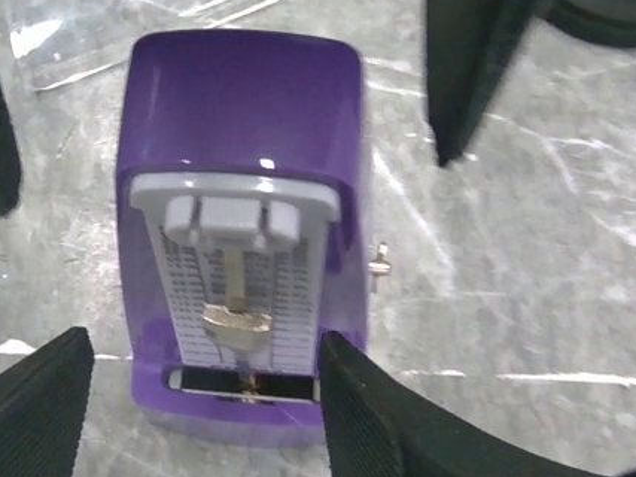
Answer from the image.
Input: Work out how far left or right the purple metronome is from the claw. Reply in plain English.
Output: 1.1cm right to line up with the purple metronome.
